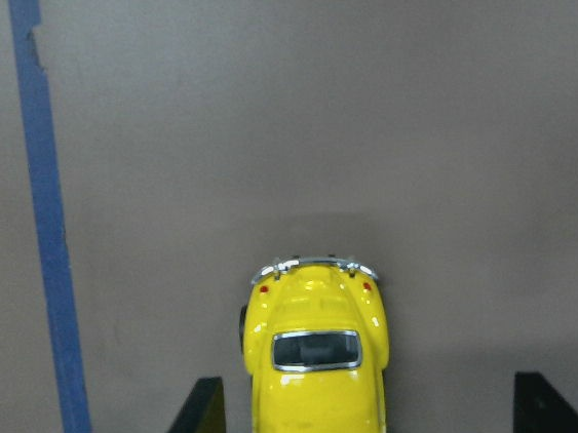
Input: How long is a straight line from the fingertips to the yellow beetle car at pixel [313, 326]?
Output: 3.3 cm
